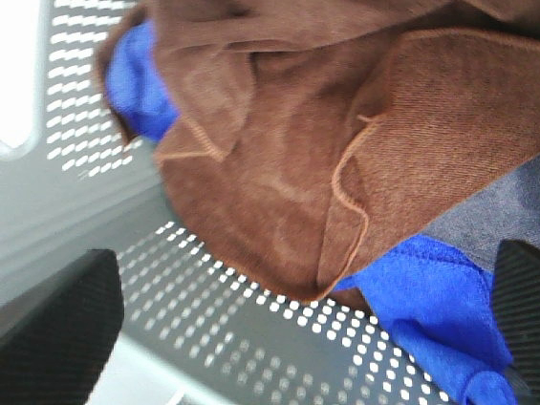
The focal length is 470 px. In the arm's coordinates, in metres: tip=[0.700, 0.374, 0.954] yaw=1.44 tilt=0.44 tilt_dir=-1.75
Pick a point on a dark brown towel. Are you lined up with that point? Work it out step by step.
Dark brown towel: at (315, 118)
Where the gripper would land: (423, 127)
Offset right in the picture ≈ -0.062 m
Offset up in the picture ≈ -0.003 m
Picture right, in the arm's axes = (cos(yaw), sin(yaw)) = (cos(1.44), sin(1.44)) = (0.130, 0.991)
Picture up, in the arm's axes = (-sin(yaw), cos(yaw)) = (-0.991, 0.130)
Move = offset right * picture right + offset up * picture up = -0.062 * (0.130, 0.991) + (-0.003) * (-0.991, 0.130) = (-0.005, -0.062) m
Goal = tip + move = (0.700, 0.374) + (-0.005, -0.062) = (0.695, 0.312) m
Length of the move = sqrt((-0.005)^2 + (-0.062)^2) = 0.062 m
Lined up (within 0.02 m)? 0.062 >= 0.02, so no
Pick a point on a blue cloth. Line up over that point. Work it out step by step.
Blue cloth: at (430, 300)
Where the gripper would land: (423, 127)
Offset right in the picture ≈ 0.016 m
Offset up in the picture ≈ -0.105 m
Picture right, in the arm's axes = (cos(yaw), sin(yaw)) = (cos(1.44), sin(1.44)) = (0.130, 0.991)
Picture up, in the arm's axes = (-sin(yaw), cos(yaw)) = (-0.991, 0.130)
Move = offset right * picture right + offset up * picture up = 0.016 * (0.130, 0.991) + (-0.105) * (-0.991, 0.130) = (0.106, 0.002) m
Goal = tip + move = (0.700, 0.374) + (0.106, 0.002) = (0.806, 0.376) m
Length of the move = sqrt(0.106^2 + 0.002^2) = 0.106 m
Lined up already (within 0.02 m)? 0.106 >= 0.02, so no
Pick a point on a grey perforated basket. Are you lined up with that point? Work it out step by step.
Grey perforated basket: at (239, 329)
Where the gripper would land: (423, 127)
Offset right in the picture ≈ -0.086 m
Offset up in the picture ≈ -0.123 m
Picture right, in the arm's axes = (cos(yaw), sin(yaw)) = (cos(1.44), sin(1.44)) = (0.130, 0.991)
Picture up, in the arm's axes = (-sin(yaw), cos(yaw)) = (-0.991, 0.130)
Move = offset right * picture right + offset up * picture up = -0.086 * (0.130, 0.991) + (-0.123) * (-0.991, 0.130) = (0.111, -0.101) m
Goal = tip + move = (0.700, 0.374) + (0.111, -0.101) = (0.811, 0.273) m
Length of the move = sqrt(0.111^2 + (-0.101)^2) = 0.150 m
Lined up (within 0.02 m)? 0.150 >= 0.02, so no
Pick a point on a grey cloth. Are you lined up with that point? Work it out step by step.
Grey cloth: at (535, 204)
Where the gripper would land: (423, 127)
Offset right in the picture ≈ 0.061 m
Offset up in the picture ≈ -0.036 m
Picture right, in the arm's axes = (cos(yaw), sin(yaw)) = (cos(1.44), sin(1.44)) = (0.130, 0.991)
Picture up, in the arm's axes = (-sin(yaw), cos(yaw)) = (-0.991, 0.130)
Move = offset right * picture right + offset up * picture up = 0.061 * (0.130, 0.991) + (-0.036) * (-0.991, 0.130) = (0.044, 0.056) m
Goal = tip + move = (0.700, 0.374) + (0.044, 0.056) = (0.744, 0.430) m
Length of the move = sqrt(0.044^2 + 0.056^2) = 0.071 m
Lined up (within 0.02 m)? 0.071 >= 0.02, so no
